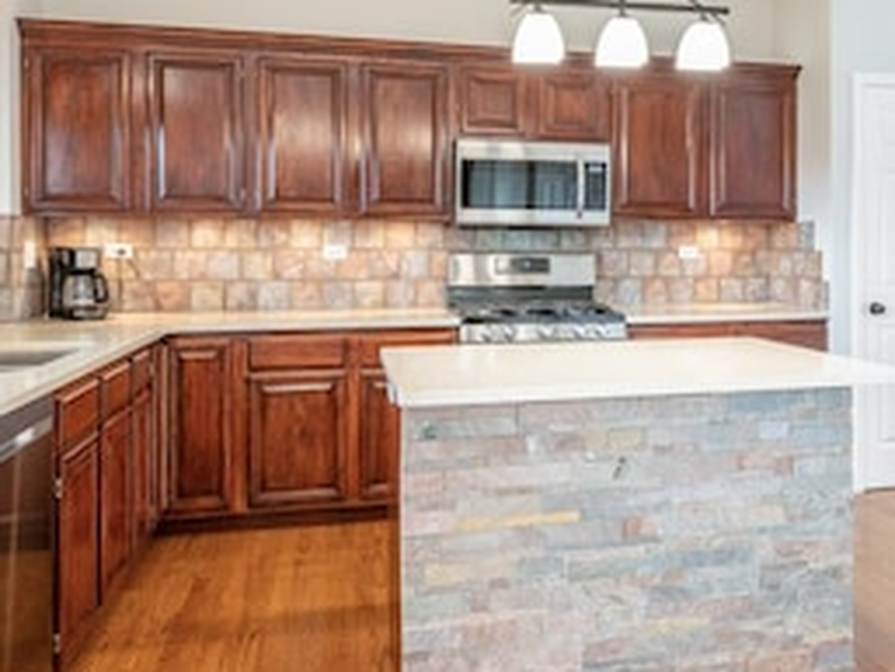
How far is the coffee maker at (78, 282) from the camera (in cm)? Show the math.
Endpoints: (78, 246), (78, 319)
Real size ≈ 32.2 cm
Size in pixels = 319 - 246 = 73 px
Focal length ≈ 960 px
Depth = focal length · real size / size in pixels = 960 · 32.2 / 73 = 423.5 cm
